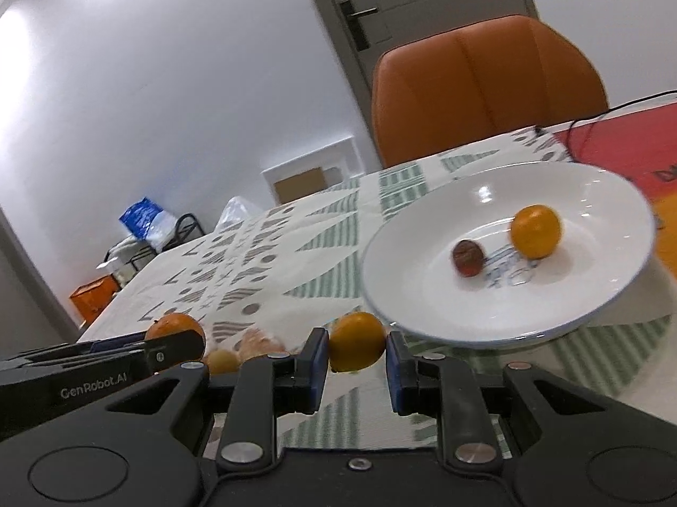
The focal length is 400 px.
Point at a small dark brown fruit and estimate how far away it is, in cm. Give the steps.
Location: (468, 258)
Endpoints: (460, 241), (476, 274)
Size in the image = √((476 − 460)² + (274 − 241)²) = 37 px
Actual size ≈ 2.6 cm
Distance = focal length × actual size / size in the image = 400 × 2.6 / 37 = 28.1 cm
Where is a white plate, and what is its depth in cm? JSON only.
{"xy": [522, 301], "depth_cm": 23.6}
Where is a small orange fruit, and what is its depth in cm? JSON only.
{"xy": [536, 226], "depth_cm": 24.7}
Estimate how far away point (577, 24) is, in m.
1.089
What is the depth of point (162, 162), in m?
1.830
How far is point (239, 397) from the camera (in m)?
0.074
